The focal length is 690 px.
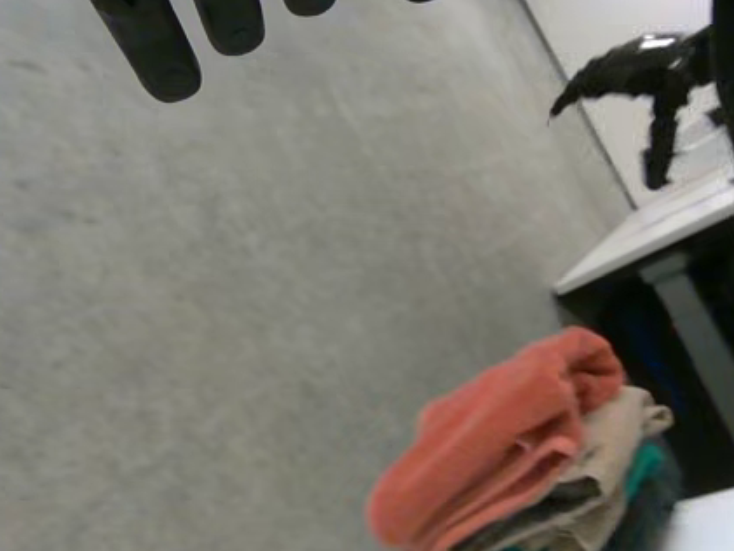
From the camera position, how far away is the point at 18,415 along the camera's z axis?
71.8cm

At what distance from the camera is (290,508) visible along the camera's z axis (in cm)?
90.4

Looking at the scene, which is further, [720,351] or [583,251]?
[583,251]

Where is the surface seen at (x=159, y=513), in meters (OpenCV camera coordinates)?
(-0.224, 0.259, 0.780)

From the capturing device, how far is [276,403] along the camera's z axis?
96.0cm

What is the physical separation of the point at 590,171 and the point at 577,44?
0.529m

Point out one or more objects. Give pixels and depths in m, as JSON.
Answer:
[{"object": "grey textured wall", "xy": [143, 351], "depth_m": 0.846}]

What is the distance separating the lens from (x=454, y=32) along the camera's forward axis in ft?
6.545

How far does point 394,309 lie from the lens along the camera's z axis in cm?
124.2

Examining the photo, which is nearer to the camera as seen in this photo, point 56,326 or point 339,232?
point 56,326

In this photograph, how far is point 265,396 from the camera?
949 mm

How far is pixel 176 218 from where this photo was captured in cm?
96.3

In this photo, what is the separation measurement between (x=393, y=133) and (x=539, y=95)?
107.1 cm

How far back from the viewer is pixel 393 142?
1479 mm

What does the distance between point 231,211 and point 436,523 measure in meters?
0.620

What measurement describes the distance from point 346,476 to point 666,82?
2.247 feet

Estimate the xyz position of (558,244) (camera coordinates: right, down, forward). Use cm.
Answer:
(55.6, -8.8, 193.7)

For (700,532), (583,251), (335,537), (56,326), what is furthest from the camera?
(583,251)
